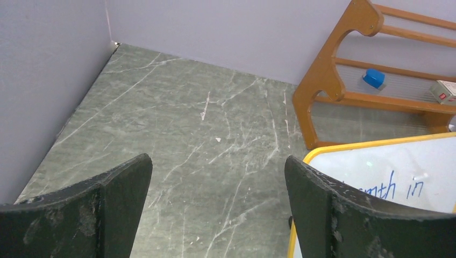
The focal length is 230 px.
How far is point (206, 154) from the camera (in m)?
0.517
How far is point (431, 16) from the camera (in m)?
0.550
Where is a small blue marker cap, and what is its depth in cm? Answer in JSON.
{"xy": [374, 76], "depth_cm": 53.7}
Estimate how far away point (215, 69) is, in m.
0.701
